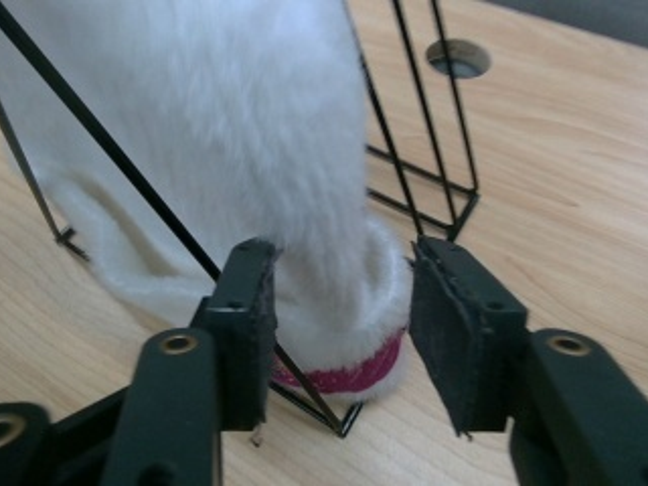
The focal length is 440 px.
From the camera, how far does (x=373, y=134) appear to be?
291 mm

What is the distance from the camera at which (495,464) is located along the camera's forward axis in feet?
0.623

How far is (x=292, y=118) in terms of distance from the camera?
107 mm

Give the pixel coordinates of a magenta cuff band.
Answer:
[345,371]

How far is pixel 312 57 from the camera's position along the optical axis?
9.6cm

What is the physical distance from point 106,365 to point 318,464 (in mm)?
111

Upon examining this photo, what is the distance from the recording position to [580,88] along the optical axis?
322 millimetres

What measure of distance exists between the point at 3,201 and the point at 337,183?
24.8 cm

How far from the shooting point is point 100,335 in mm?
217

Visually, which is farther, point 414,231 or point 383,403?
point 414,231

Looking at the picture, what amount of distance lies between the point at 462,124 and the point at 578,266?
102 millimetres

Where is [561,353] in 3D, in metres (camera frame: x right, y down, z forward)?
(0.034, 0.016, 0.064)

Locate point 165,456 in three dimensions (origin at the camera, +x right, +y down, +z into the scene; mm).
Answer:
(-17, 22, 45)

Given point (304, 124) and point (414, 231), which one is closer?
point (304, 124)

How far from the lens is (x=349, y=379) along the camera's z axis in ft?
0.589

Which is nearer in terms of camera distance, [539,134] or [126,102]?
[126,102]

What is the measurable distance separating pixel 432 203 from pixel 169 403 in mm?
230

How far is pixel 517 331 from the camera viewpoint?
6.9 cm
